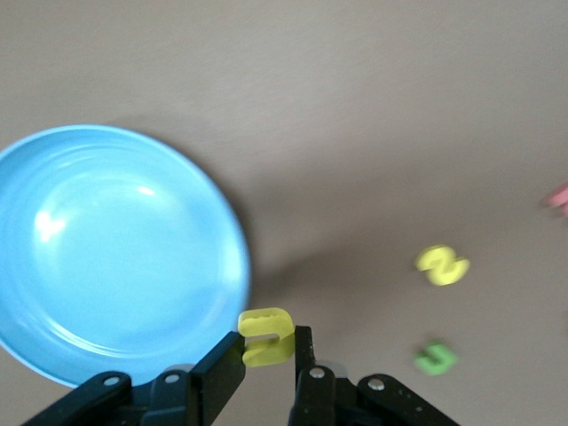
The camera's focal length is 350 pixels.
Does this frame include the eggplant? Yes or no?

no

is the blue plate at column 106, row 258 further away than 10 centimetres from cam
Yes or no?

yes

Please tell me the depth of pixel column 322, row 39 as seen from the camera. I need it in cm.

23.1

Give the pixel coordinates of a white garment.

not visible

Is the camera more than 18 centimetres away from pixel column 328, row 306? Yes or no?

yes

